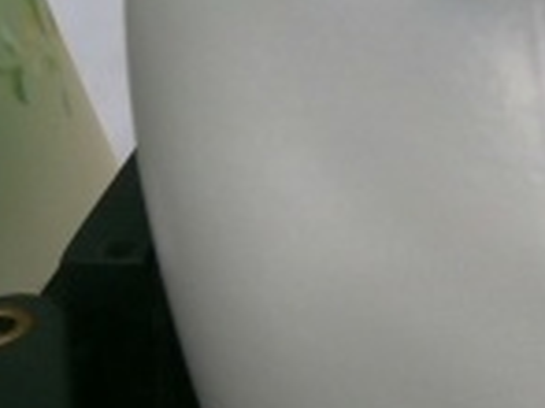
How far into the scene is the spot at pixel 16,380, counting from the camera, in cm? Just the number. 6.7
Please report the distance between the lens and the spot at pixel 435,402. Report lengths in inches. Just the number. 2.4
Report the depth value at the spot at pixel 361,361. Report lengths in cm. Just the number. 6.3
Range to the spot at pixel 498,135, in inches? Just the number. 2.5
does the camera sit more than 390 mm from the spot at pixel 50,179 no
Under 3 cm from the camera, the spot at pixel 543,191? no
